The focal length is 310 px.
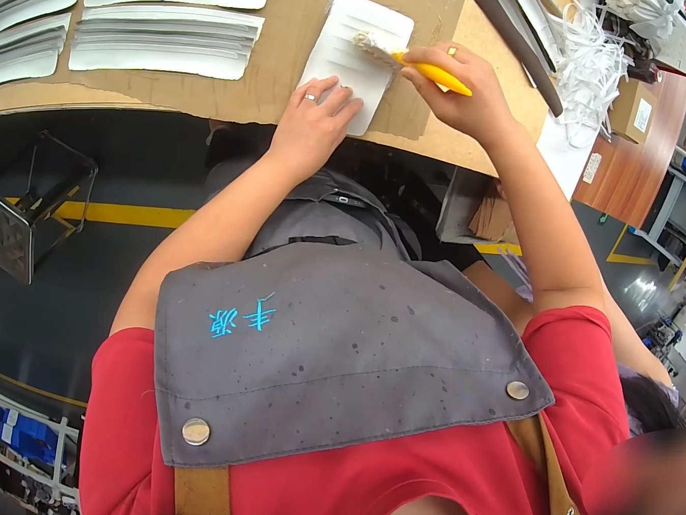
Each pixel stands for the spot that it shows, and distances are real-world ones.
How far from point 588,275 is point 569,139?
360 millimetres

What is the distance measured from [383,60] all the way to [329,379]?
1.163ft

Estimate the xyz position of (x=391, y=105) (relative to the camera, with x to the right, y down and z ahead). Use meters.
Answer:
(0.062, -0.202, 0.378)

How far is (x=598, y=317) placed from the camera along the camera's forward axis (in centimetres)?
20.4

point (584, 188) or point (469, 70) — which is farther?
point (584, 188)

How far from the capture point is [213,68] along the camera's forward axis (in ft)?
0.970

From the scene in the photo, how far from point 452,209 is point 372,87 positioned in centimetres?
44.4

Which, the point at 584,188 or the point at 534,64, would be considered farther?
the point at 584,188

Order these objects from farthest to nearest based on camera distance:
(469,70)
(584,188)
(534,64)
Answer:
1. (584,188)
2. (534,64)
3. (469,70)

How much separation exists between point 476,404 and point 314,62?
14.54 inches

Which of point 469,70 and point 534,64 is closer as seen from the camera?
point 469,70

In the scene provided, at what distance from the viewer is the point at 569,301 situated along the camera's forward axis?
0.248 meters

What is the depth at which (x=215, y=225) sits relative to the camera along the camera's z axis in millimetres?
285

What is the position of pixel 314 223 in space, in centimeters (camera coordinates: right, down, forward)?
(-3.4, -4.0, 36.7)

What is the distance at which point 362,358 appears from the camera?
0.151 metres

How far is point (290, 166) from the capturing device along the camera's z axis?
1.062ft

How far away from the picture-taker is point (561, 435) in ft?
0.448

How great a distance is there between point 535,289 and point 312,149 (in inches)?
11.33

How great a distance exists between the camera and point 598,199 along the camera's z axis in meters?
0.572

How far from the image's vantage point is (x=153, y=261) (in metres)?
0.252

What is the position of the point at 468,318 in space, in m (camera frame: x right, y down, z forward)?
(0.081, 0.041, 0.191)

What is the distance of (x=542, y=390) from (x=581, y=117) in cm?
54.1

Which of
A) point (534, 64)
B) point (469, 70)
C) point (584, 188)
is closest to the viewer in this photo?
point (469, 70)
